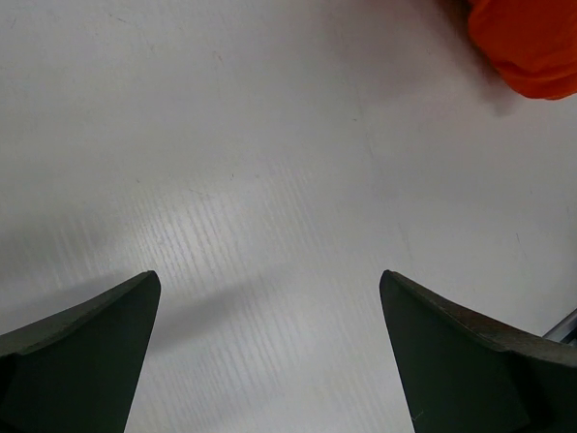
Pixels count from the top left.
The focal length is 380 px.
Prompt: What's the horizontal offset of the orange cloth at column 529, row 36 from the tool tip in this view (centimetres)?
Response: Right 17.9 cm.

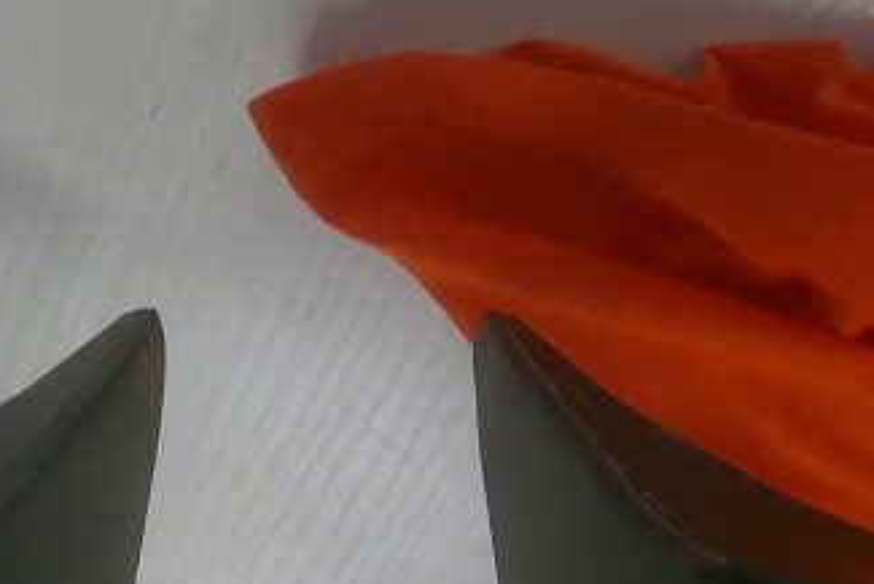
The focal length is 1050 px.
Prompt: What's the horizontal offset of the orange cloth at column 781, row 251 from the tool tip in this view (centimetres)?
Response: Right 6.3 cm.

